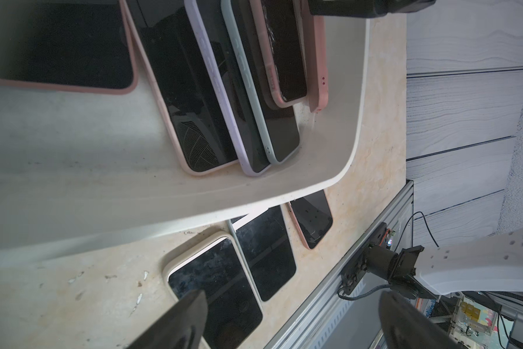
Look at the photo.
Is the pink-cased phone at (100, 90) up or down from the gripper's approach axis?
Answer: Up
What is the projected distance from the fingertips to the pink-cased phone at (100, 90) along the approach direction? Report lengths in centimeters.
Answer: 8.6 centimeters
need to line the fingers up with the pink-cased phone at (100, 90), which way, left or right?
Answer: Left
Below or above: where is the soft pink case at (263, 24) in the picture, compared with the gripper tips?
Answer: Above
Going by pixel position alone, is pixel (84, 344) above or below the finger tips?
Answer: Below
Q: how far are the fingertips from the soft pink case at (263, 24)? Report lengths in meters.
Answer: 0.203 meters
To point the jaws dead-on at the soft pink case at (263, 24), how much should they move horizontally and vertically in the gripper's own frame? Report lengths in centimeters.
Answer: 2.0 centimeters left, 12.9 centimeters up
